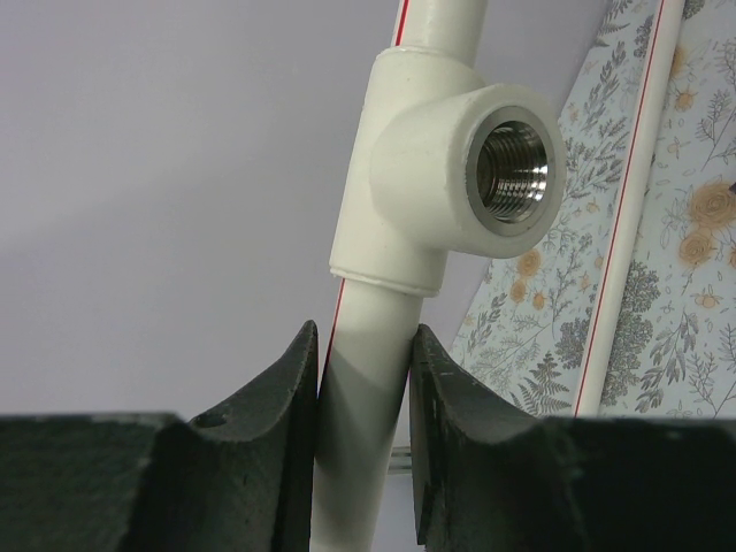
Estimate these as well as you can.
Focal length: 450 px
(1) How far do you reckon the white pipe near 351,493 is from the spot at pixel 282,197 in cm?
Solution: 42.6 cm
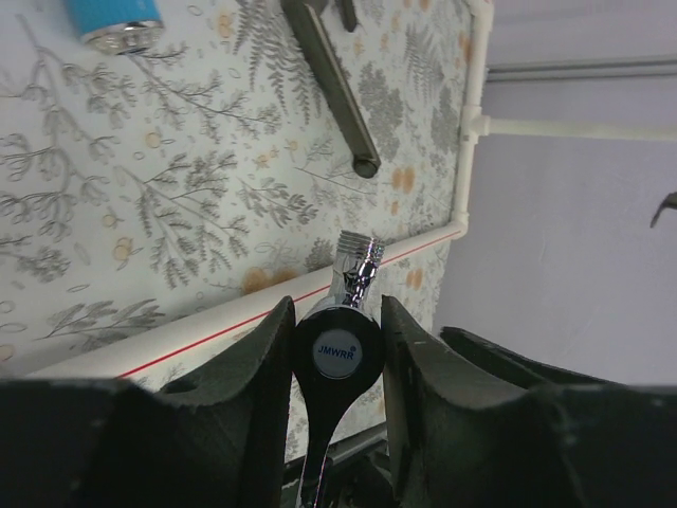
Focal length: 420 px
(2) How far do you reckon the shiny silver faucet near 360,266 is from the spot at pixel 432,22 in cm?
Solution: 52.6 cm
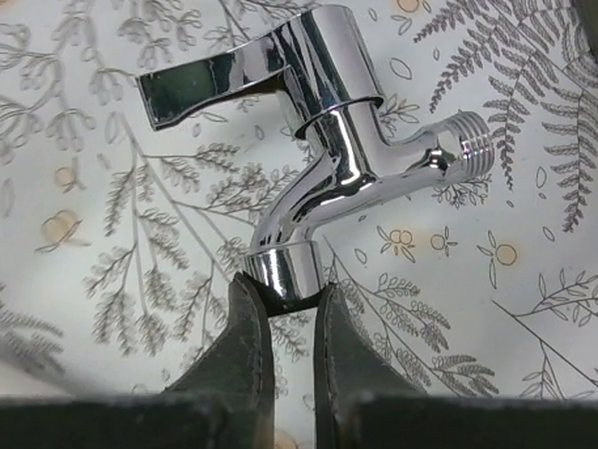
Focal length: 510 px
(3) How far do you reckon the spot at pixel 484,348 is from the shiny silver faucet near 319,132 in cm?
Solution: 11.3 cm
